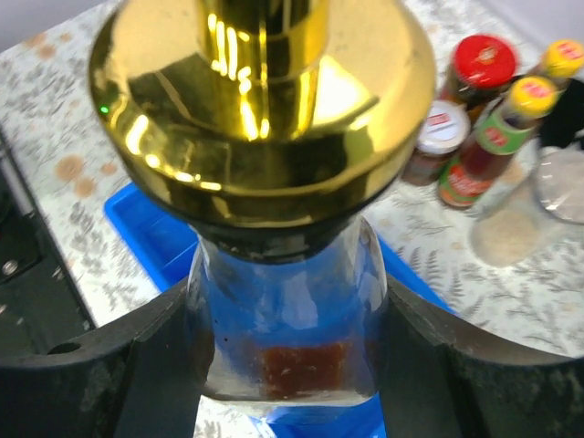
Judging by eye, pixel (391, 76) is 2 inches from the camera.
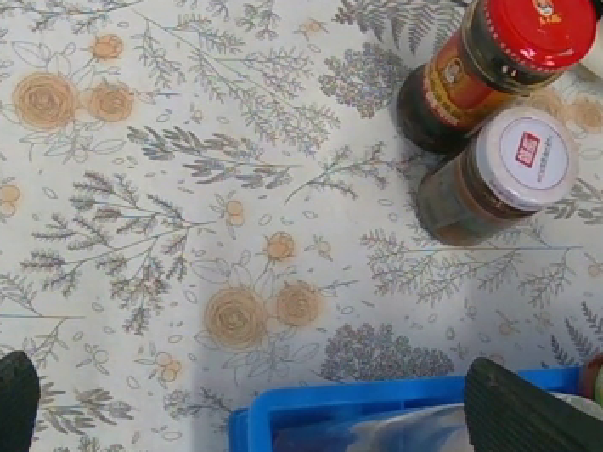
Judging by eye, pixel (574, 84) is 23 inches from the camera.
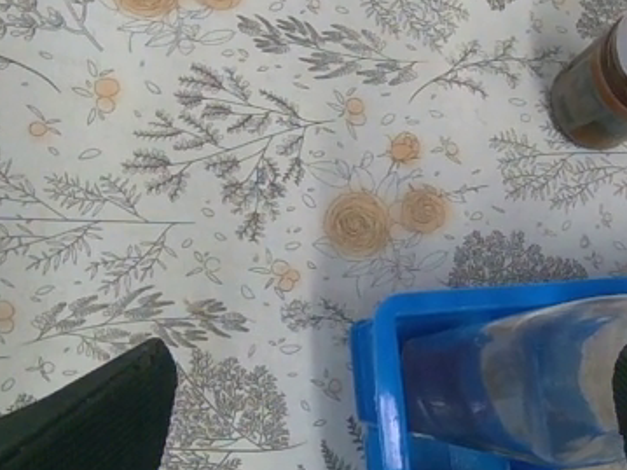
Judging by eye, pixel (416, 58) is 18 inches from the camera.
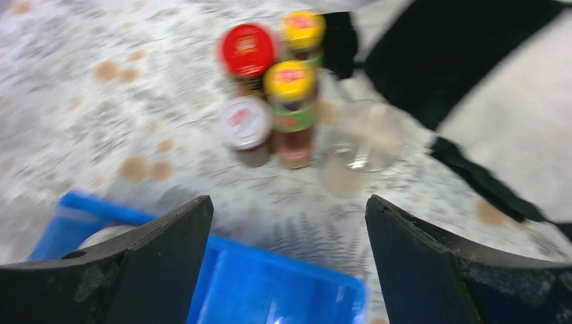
Judging by eye, pixel (473, 149) is 12 inches from the camera.
